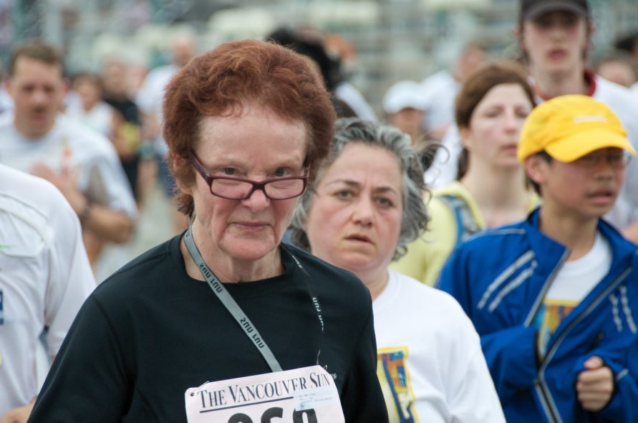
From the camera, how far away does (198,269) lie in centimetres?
551

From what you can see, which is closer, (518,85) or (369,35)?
(518,85)

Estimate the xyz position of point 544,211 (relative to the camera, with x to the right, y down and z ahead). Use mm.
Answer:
(942, -1, 9142)

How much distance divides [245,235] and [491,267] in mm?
3442

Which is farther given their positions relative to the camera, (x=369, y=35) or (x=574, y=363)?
(x=369, y=35)

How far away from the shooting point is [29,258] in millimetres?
7651

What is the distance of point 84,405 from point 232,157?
0.69 m

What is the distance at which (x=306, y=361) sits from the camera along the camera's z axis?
5.48m

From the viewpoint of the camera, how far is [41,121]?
15240 mm

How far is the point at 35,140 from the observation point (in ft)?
50.8

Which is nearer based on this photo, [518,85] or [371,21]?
[518,85]

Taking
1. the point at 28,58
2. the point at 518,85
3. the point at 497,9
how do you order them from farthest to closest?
the point at 497,9 → the point at 28,58 → the point at 518,85

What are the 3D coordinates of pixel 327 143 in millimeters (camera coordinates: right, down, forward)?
(23, -178, 5762)

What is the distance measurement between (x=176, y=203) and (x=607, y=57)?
17946 mm

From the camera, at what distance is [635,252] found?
28.4 ft

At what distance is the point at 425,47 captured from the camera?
4991 cm

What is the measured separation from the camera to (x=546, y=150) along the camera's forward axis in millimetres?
9197

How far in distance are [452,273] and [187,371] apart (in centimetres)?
376

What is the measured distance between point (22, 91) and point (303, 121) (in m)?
9.88

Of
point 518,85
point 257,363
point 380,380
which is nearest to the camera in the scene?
point 257,363

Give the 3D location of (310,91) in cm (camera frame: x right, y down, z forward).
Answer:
(-2, -30, 552)

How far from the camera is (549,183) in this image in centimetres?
914

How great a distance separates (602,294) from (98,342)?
3.59 metres
